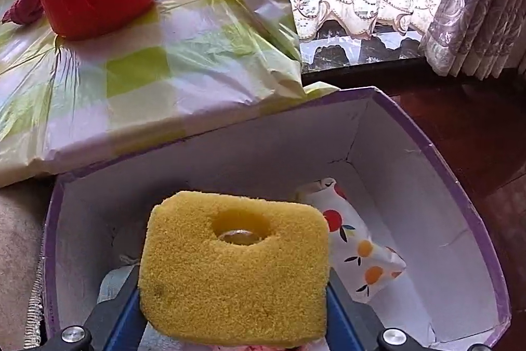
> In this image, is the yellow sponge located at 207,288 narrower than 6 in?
Yep.
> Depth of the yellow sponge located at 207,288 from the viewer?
It's 0.096 m away.
